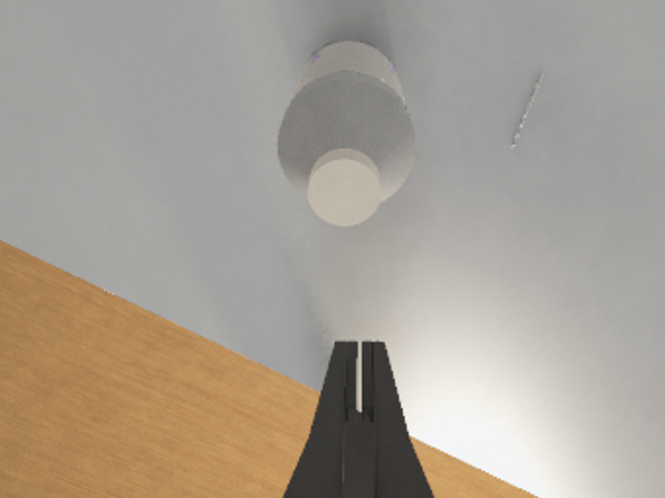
Q1. closest to cam between the spot at pixel column 401, row 28 and the bottle located at column 349, row 129?
A1. the bottle located at column 349, row 129

Q2. closest to cam between the spot at pixel column 73, row 86 and the spot at pixel column 114, row 241?
A2. the spot at pixel column 73, row 86

Q3. closest to cam between the spot at pixel column 114, row 329 and the spot at pixel column 87, row 202?
A3. the spot at pixel column 87, row 202

